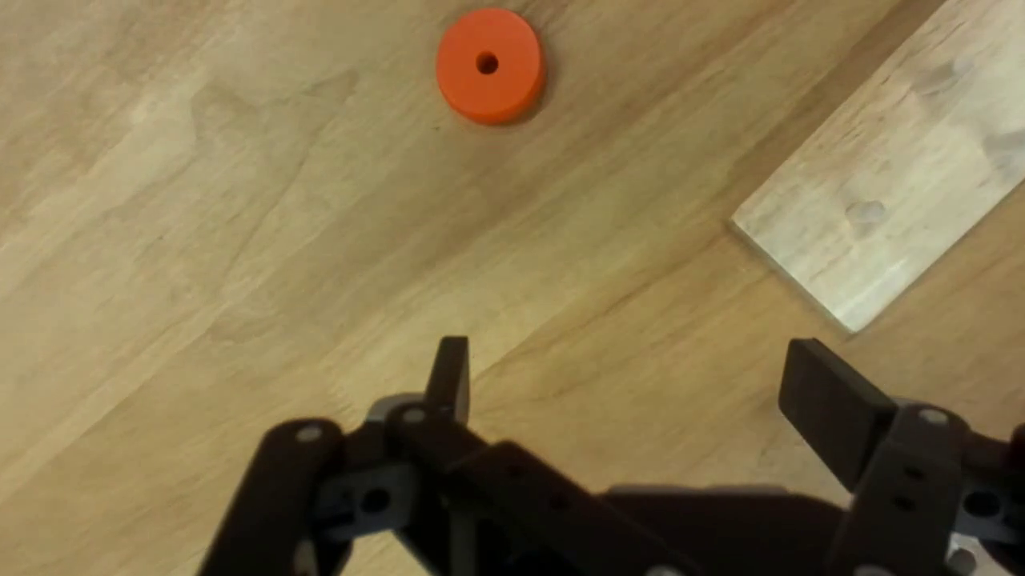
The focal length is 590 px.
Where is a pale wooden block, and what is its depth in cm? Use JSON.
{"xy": [909, 165], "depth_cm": 17.9}
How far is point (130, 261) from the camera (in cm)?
22.5
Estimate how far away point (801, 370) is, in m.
0.151
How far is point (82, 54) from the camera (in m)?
0.224
